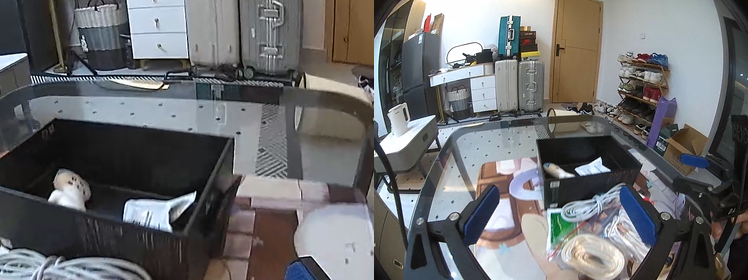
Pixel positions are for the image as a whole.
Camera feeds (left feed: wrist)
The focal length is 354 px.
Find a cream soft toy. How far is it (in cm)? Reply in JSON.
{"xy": [71, 191], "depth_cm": 30.7}
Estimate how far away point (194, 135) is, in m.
0.284
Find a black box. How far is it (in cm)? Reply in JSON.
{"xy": [102, 224], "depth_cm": 20.8}
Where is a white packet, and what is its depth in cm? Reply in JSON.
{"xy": [154, 210], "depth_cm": 29.4}
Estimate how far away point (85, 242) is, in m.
0.225
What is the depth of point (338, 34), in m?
1.967
